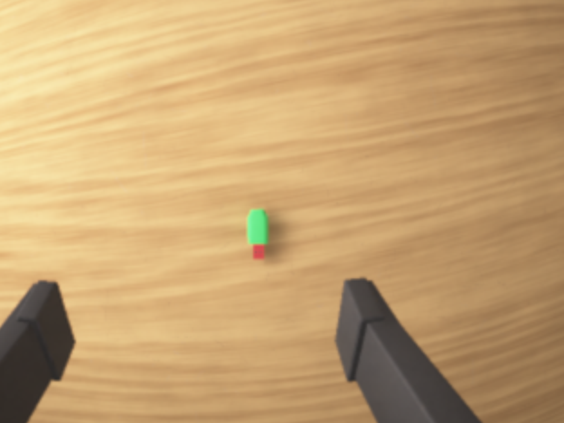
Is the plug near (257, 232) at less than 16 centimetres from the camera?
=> no
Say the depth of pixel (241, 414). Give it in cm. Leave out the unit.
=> 33.0
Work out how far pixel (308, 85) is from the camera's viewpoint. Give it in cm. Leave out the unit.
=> 31.0
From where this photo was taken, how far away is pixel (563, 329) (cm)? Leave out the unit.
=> 31.2
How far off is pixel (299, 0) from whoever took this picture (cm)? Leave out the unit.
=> 30.5
